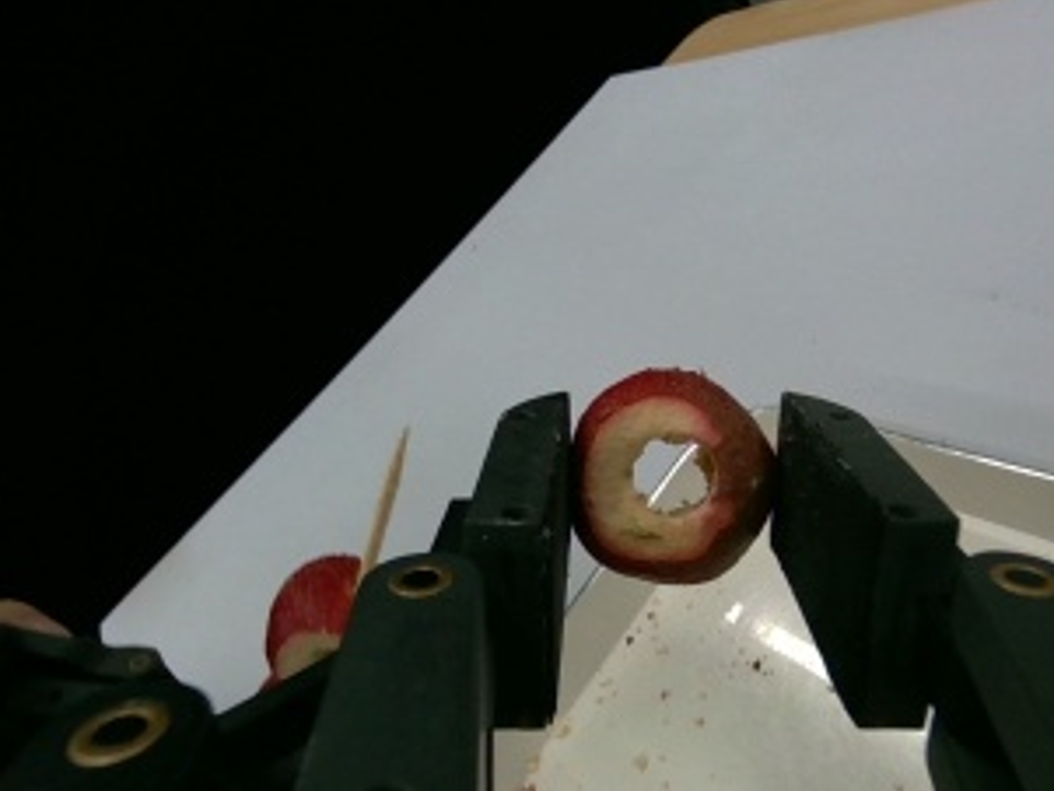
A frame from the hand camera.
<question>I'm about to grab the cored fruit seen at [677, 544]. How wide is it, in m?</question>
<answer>Close to 0.023m.</answer>
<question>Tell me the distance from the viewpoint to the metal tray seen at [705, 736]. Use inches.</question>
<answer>About 7.6in.</answer>
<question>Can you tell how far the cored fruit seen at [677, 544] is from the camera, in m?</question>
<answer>Close to 0.083m.</answer>
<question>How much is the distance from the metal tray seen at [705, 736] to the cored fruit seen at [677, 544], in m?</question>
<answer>I'd say 0.130m.</answer>
